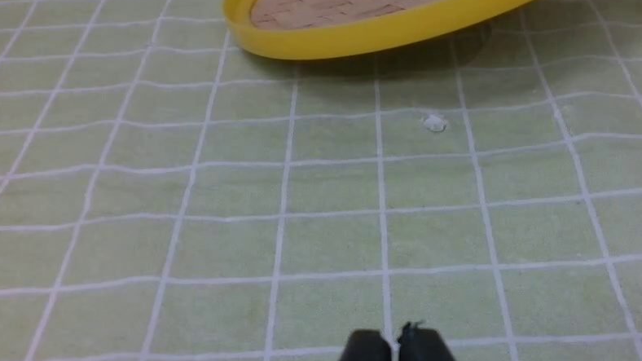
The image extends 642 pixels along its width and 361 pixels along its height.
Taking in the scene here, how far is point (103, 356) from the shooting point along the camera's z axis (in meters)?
0.29

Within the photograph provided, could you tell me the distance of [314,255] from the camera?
0.32m

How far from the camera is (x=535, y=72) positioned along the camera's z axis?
1.370 ft

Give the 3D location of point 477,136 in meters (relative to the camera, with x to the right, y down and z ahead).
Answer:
(0.081, -0.023, 0.378)

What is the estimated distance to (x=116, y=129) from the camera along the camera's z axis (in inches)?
15.98

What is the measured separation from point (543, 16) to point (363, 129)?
16.0 centimetres

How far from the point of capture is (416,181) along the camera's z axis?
0.36m

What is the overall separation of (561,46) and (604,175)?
121 millimetres

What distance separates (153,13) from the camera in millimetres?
504

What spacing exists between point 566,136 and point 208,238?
186 mm

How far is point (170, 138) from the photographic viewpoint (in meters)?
0.40

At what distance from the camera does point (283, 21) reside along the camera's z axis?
0.46 meters

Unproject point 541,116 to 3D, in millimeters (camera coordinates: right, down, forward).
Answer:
(117, -34, 386)

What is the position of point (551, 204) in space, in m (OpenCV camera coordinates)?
(0.107, 0.011, 0.334)

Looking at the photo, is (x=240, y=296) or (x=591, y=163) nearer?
(x=240, y=296)

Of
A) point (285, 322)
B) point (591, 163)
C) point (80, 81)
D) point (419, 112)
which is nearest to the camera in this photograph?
point (285, 322)

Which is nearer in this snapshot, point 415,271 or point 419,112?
point 415,271

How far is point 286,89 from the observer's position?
0.42 metres

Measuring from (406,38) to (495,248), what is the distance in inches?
4.46

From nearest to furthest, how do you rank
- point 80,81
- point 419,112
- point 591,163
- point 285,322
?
1. point 285,322
2. point 591,163
3. point 419,112
4. point 80,81

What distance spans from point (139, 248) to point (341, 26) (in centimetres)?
14.5

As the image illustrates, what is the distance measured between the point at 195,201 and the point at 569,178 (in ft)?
0.59
